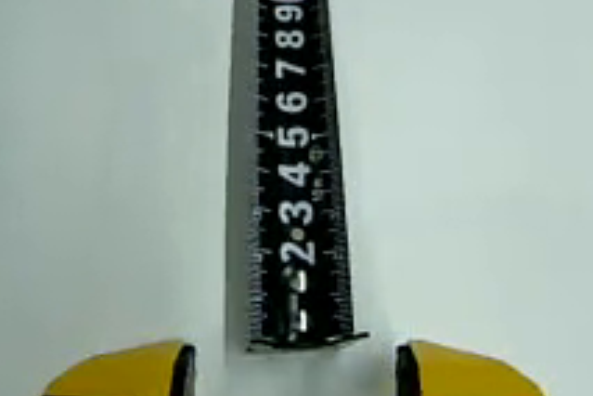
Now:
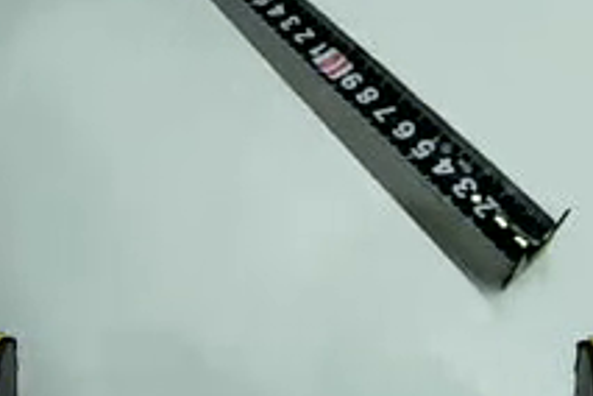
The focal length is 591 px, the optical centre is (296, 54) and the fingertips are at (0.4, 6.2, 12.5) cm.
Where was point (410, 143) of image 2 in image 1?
[285, 121]
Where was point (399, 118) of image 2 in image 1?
[298, 85]
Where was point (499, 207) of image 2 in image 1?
[311, 264]
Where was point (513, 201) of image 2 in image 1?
[330, 270]
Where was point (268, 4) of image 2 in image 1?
out of view
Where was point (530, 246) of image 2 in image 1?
[307, 336]
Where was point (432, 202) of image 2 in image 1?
[244, 201]
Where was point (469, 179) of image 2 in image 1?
[308, 207]
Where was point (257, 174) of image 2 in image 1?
[127, 49]
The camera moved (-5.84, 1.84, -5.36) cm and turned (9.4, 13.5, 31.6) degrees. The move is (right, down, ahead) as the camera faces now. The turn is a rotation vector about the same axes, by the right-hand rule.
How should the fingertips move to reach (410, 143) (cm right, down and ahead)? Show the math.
In image 1: (285, 121)
Lens distortion: small
Corrected for the turn = (285, 121) rotated by (-9.4, -13.5, -31.6) degrees = (214, 255)
Parallax in x = 214 - 410 = -196 px
Pixels from centre = 214 - 296 = -82 px
Depth = (focal length × move right - pixels from centre × move ahead) / parallax = (591 × (-5.84) - (-82) × (-5.36)) / (-196) = (-3451.44 - 439.52) / (-196) = -3890.96 / (-196) = 19.9 cm
Right of the camera = (x - centre x) × depth / focal length = (410 - 296) × 19.9 / 591 = 3.8 cm
Down from the camera = (y - centre y) × depth / focal length = (143 - 54) × 19.9 / 591 = 3.0 cm
From the fingertips = (right, down, depth) - fingertips = (3.8, 3.0, 19.9) - (0.4, 6.2, 12.5) = (3.4, -3.2, 7.4) cm
Would closing now pinch that exact spot? no
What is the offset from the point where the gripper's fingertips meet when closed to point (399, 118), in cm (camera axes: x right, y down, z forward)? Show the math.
In image 1: (298, 85)
Lens distortion: small
Corrected for the turn = (298, 85) rotated by (-9.4, -13.5, -31.6) degrees = (206, 214)
Parallax in x = 206 - 399 = -193 px
Pixels from centre = 206 - 296 = -90 px
Depth = (focal length × move right - pixels from centre × move ahead) / parallax = (591 × (-5.84) - (-90) × (-5.36)) / (-193) = (-3451.44 - 482.4) / (-193) = -3933.84 / (-193) = 20.4 cm
Right of the camera = (x - centre x) × depth / focal length = (399 - 296) × 20.4 / 591 = 3.6 cm
Down from the camera = (y - centre y) × depth / focal length = (118 - 54) × 20.4 / 591 = 2.2 cm
From the fingertips = (right, down, depth) - fingertips = (3.6, 2.2, 20.4) - (0.4, 6.2, 12.5) = (3.2, -4.0, 7.9) cm
Would closing now pinch that exact spot? no
